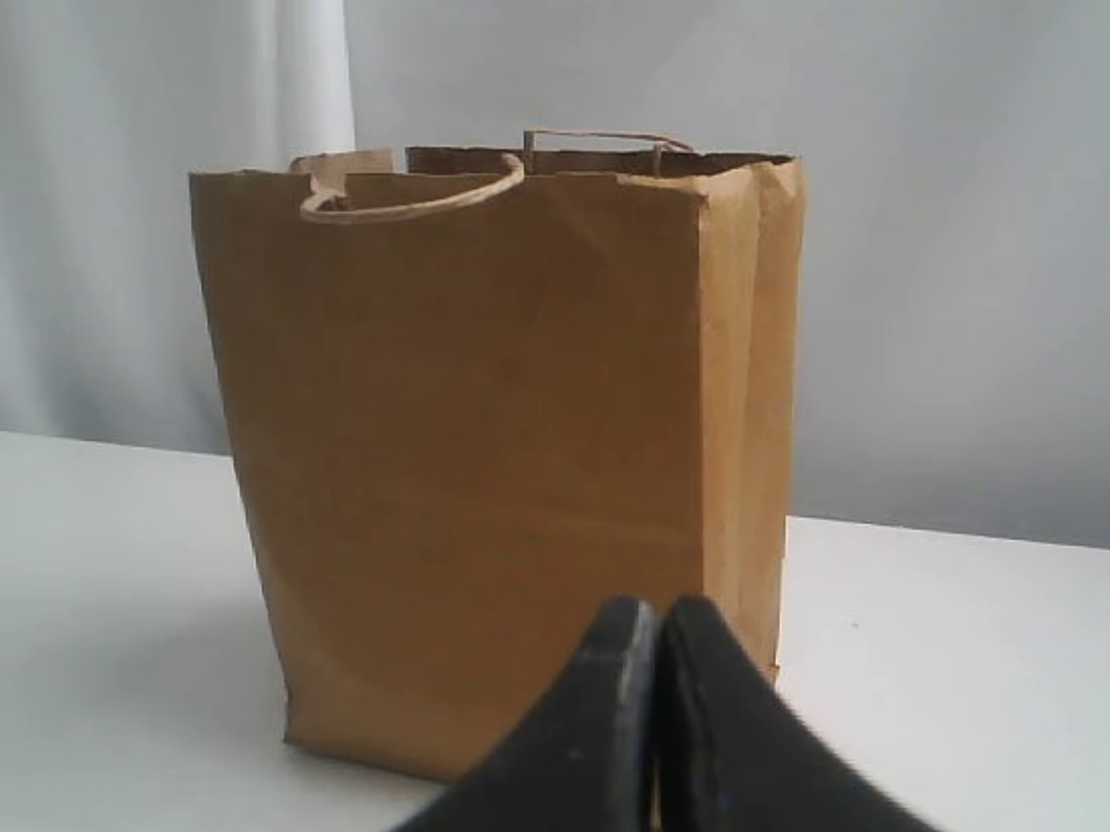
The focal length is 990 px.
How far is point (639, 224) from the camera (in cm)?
33.7
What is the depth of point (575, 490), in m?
0.377
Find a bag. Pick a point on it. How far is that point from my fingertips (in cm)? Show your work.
Where the fingertips would meet: at (655, 722), depth ≈ 12.0 cm
Bag: at (508, 371), depth ≈ 36.8 cm
Forward = object depth - fingertip depth = 36.8 - 12.0 = 24.8 cm
Right of the fingertips ≈ -5.1 cm
Down from the fingertips ≈ -6.0 cm
Total distance = sqrt(forward^2 + right^2 + down^2) = sqrt(24.8^2 + (-5.1)^2 + (-6.0)^2) = 26.0 cm
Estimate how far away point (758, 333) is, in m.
0.407
